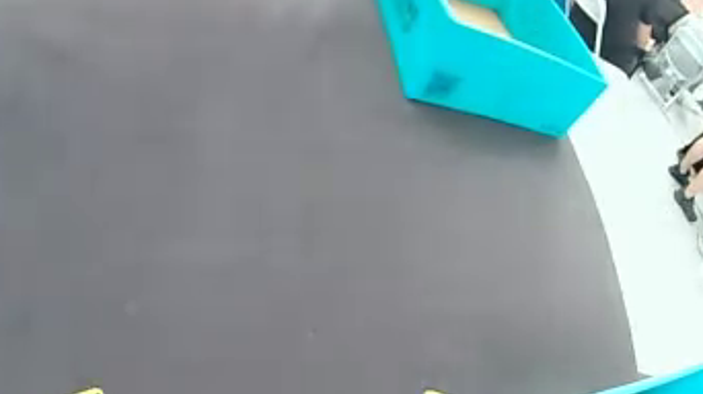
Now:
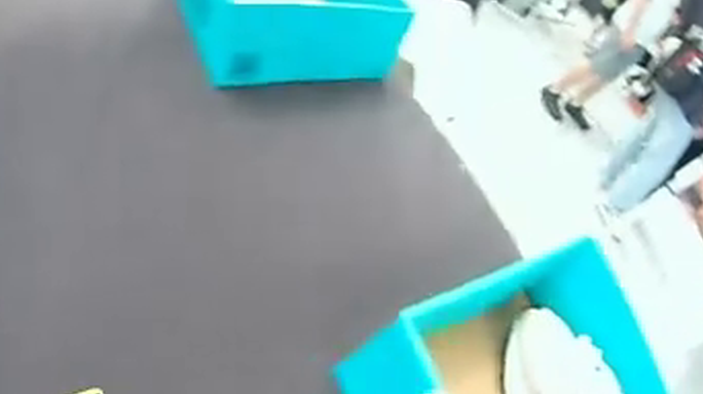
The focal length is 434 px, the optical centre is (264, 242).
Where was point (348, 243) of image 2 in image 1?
[499, 301]
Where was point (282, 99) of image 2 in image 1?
[465, 131]
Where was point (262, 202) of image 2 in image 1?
[431, 234]
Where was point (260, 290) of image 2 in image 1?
[411, 327]
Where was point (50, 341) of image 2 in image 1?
[183, 321]
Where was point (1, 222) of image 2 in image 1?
[154, 175]
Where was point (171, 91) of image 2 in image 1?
[359, 89]
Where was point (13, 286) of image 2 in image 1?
[154, 249]
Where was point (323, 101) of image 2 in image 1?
[502, 145]
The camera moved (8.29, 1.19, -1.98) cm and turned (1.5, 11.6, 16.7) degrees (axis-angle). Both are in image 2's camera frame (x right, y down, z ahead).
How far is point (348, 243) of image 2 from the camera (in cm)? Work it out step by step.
In image 1: (499, 301)
Lens distortion: too large to triangulate
Depth by eye ~ 48.5 cm
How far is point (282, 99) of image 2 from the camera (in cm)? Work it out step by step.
In image 1: (465, 131)
Lens distortion: too large to triangulate
Depth by eye ~ 59.5 cm
